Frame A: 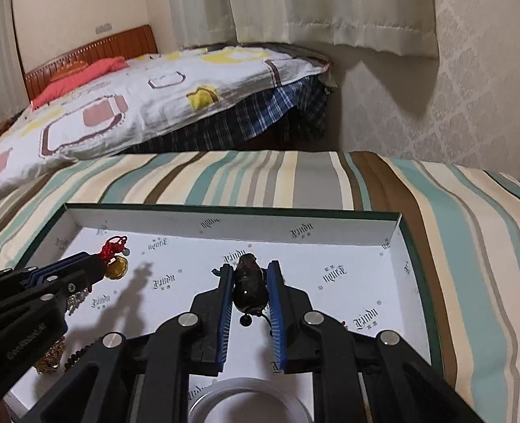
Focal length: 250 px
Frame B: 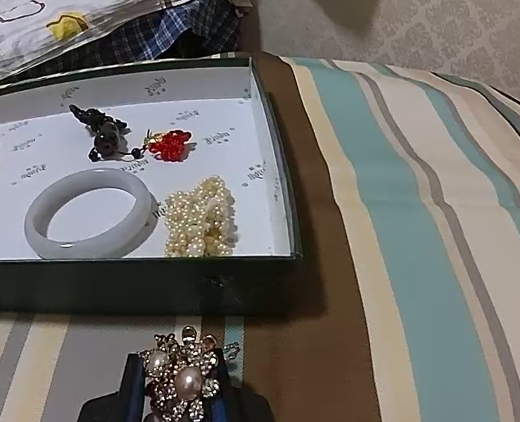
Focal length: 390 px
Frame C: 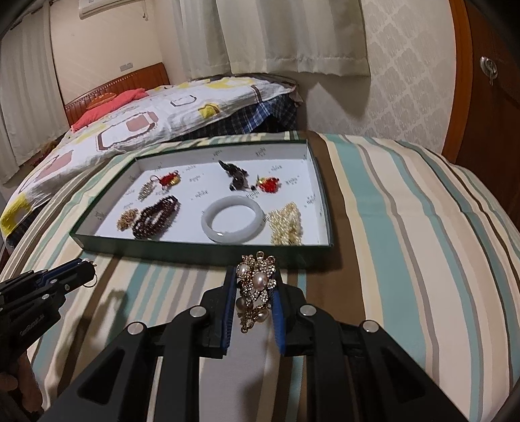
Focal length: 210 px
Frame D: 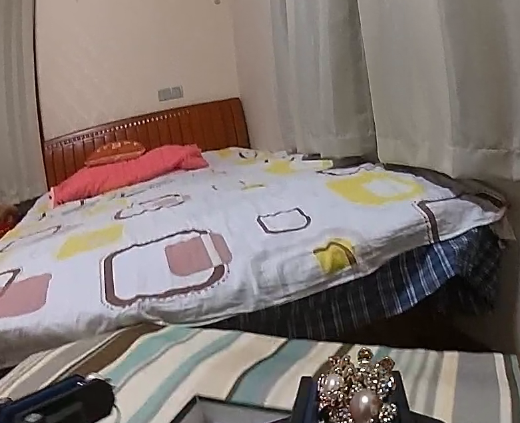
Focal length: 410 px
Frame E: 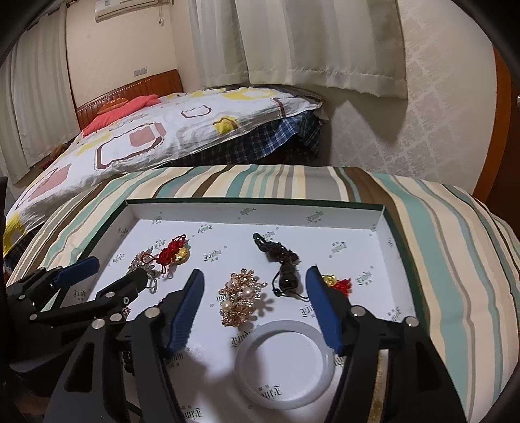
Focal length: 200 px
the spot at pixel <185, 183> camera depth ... 0.305 m
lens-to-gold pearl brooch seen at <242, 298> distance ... 0.151 m
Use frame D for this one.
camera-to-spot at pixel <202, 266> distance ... 0.791 m
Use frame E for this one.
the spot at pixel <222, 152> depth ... 0.655 m
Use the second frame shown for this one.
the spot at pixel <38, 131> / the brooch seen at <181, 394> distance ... 0.263 m
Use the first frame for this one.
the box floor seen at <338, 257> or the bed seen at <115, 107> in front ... The box floor
